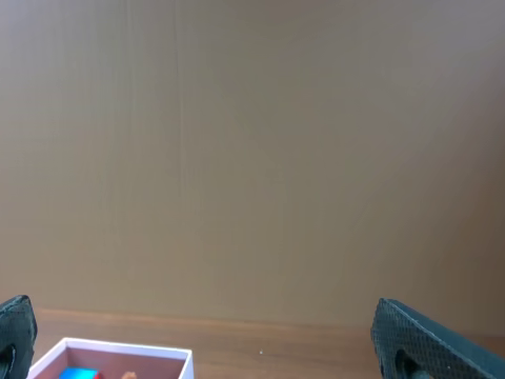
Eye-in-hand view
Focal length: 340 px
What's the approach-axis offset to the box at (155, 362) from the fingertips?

Something like 238 mm.

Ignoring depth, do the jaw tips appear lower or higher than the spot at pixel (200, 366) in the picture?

The jaw tips are higher in the picture.

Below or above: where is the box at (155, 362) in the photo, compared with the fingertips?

The box at (155, 362) appears below the fingertips in the photo.

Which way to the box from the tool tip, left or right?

The answer is left.

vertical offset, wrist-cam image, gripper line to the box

Nudge it 322 mm down.

